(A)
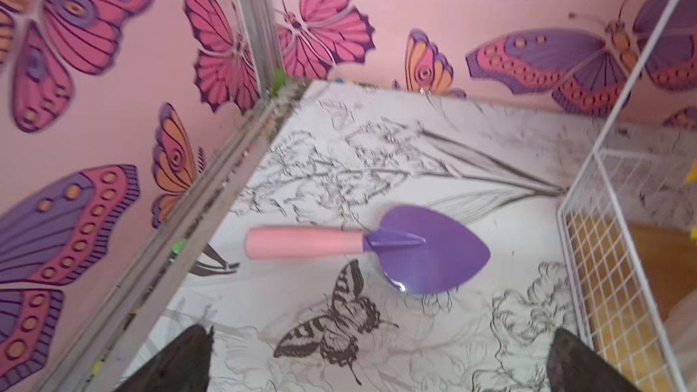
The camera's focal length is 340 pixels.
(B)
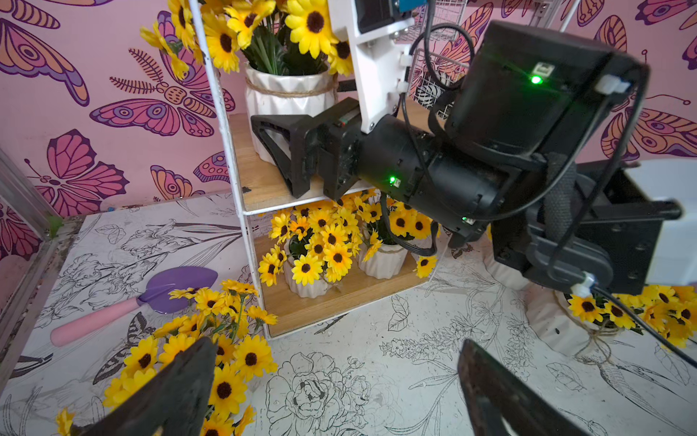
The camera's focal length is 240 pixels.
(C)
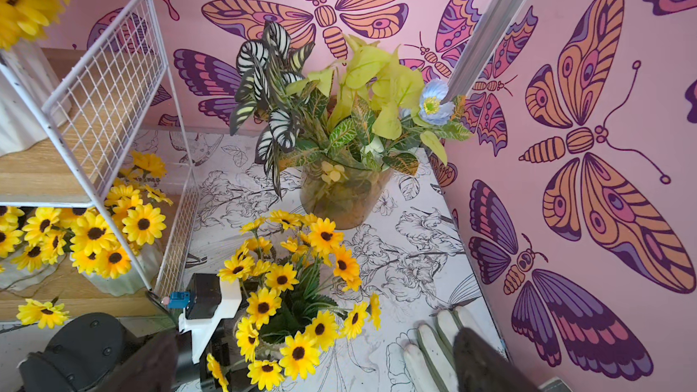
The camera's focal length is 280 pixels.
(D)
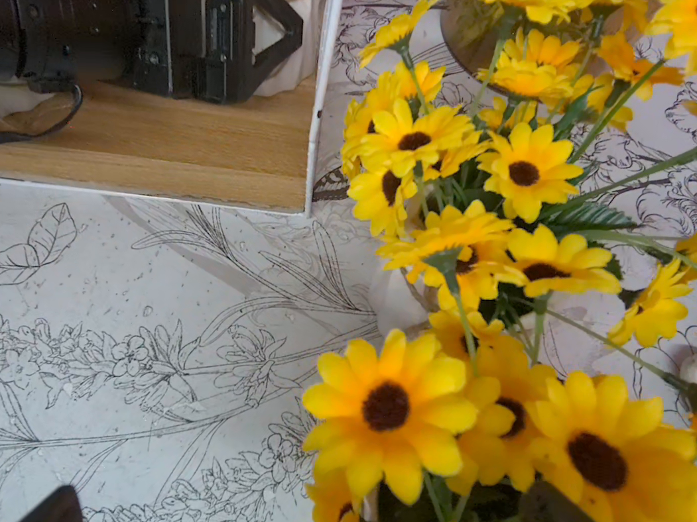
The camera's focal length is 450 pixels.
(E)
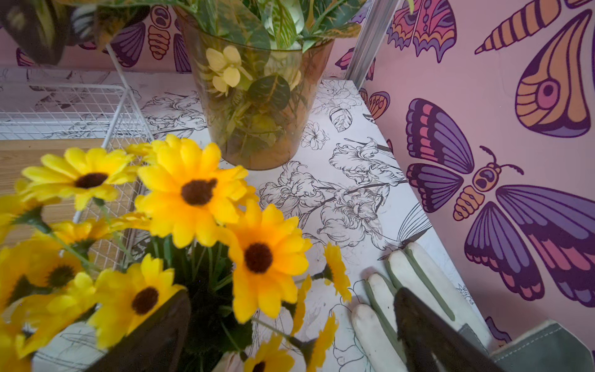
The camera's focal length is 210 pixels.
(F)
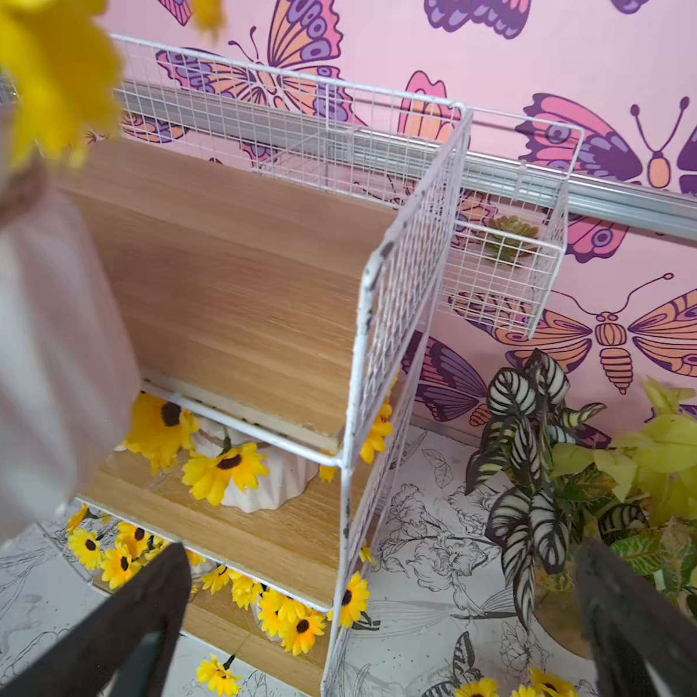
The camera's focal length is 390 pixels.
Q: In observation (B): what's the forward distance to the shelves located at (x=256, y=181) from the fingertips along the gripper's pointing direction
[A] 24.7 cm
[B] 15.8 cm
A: [B]
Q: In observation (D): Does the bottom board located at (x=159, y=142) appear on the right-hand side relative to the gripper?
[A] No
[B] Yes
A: [A]
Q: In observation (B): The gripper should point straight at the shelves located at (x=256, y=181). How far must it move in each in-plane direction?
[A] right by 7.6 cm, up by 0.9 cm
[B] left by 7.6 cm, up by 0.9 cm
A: [B]
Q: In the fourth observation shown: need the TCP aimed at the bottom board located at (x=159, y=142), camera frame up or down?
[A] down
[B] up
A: [B]
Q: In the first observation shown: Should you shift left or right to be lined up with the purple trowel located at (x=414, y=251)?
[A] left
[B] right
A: [B]
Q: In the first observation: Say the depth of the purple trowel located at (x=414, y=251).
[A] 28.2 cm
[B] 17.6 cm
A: [A]
